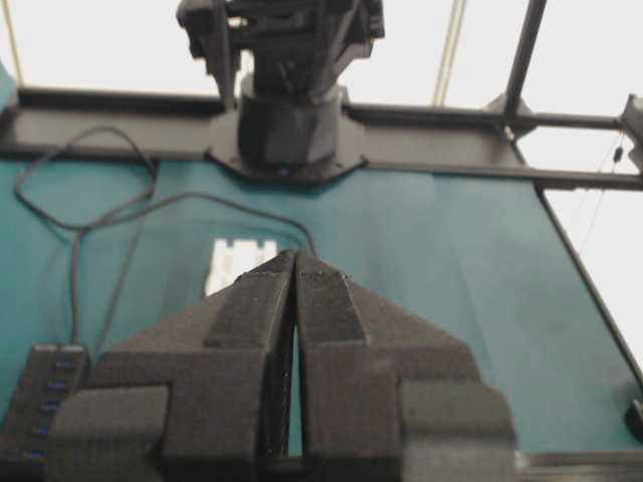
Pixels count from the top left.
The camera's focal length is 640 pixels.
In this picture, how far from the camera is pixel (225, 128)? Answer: 32.9in.
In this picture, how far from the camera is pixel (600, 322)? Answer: 23.8in.
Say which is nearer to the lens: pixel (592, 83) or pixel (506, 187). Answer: Pixel (506, 187).
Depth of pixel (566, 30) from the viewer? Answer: 45.6in.
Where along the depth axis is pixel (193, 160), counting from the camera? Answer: 31.3in.
